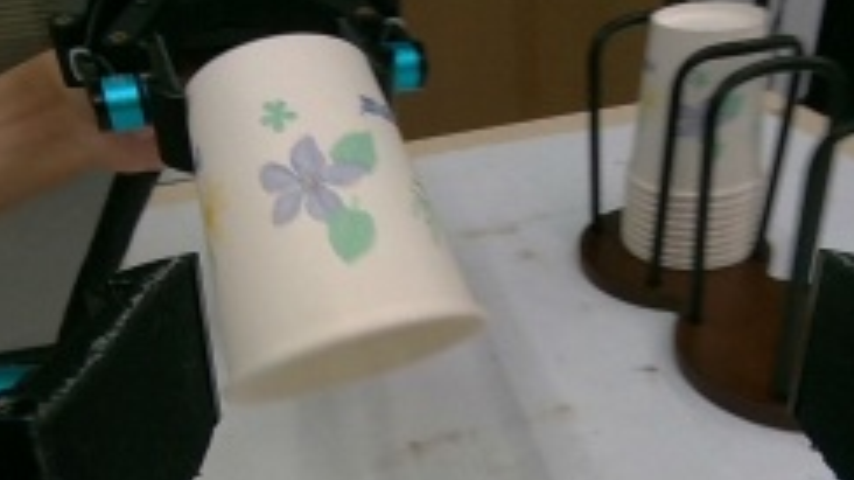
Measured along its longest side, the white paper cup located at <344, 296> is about 82 mm.
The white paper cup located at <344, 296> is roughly 50 mm across.
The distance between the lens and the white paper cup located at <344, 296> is 161 mm.
